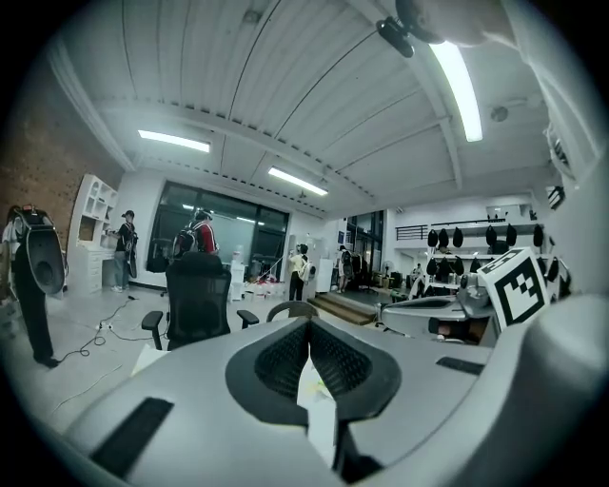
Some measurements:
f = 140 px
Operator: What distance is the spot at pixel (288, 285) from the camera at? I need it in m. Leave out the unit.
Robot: 3.60
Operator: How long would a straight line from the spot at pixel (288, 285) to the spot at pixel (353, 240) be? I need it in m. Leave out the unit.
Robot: 2.60
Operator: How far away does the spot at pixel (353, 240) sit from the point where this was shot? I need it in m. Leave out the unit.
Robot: 4.69
